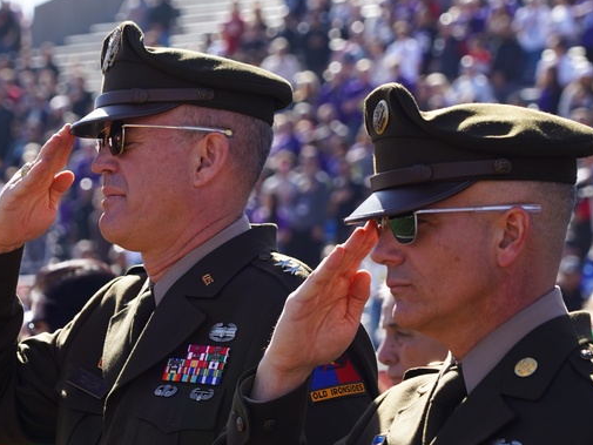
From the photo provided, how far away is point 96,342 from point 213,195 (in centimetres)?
44

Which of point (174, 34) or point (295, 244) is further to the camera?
point (174, 34)

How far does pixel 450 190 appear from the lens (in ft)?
8.83

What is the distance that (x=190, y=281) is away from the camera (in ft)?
10.9

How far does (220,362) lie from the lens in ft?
10.5

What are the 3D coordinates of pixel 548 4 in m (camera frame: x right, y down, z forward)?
(3.17, -2.74, 20.06)

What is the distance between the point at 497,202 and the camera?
2.70m

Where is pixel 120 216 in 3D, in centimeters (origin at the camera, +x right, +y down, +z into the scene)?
(-38, -1, 339)

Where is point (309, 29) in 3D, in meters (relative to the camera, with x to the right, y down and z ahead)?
(0.18, -2.78, 22.94)

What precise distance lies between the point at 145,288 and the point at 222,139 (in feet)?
1.31

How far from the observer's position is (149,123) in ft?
11.2

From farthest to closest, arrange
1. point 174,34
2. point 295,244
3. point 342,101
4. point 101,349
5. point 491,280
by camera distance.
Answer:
1. point 174,34
2. point 342,101
3. point 295,244
4. point 101,349
5. point 491,280

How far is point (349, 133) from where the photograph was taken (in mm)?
19029

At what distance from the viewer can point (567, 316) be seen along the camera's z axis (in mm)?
2703

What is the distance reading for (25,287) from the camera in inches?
591

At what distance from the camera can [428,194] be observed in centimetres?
272

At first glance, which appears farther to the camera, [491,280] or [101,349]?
[101,349]

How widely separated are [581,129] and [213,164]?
923mm

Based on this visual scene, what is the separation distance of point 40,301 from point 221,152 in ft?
4.94

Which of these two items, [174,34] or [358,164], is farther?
[174,34]

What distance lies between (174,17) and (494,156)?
2535cm

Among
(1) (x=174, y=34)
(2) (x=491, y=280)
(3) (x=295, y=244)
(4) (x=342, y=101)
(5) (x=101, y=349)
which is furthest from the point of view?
(1) (x=174, y=34)

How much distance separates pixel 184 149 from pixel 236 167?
123mm
